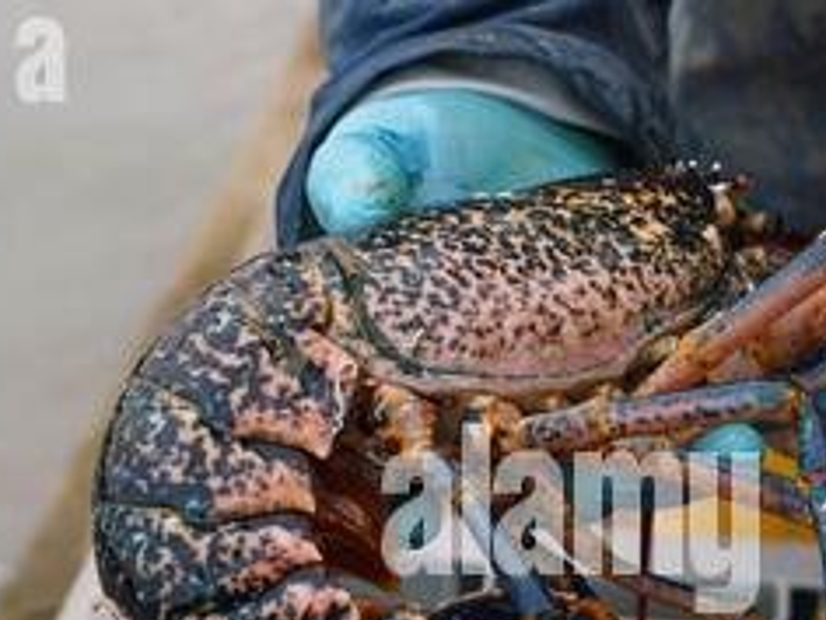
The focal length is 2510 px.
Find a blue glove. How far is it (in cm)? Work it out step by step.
Pixel: (439, 155)
Edges: (309, 173), (603, 141)
Size in the image = √((603 - 309)² + (173 - 141)²) = 296 px
Physical size ≈ 8.6 cm
Depth = focal length × physical size / size in the image = 2510 × 8.6 / 296 = 72.9 cm
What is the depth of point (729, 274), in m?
0.643
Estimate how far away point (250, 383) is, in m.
0.594
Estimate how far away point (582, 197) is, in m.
0.639
